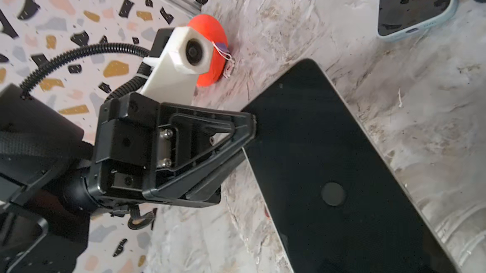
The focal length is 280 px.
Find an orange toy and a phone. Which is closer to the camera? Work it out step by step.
Orange toy: pixel (204, 23), depth ≈ 53.5 cm
Phone: pixel (360, 242), depth ≈ 13.8 cm
Depths: 13.8 < 53.5
Closer to the camera: phone
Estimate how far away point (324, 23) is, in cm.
37.4
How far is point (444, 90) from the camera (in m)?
0.23
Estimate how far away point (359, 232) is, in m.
0.14
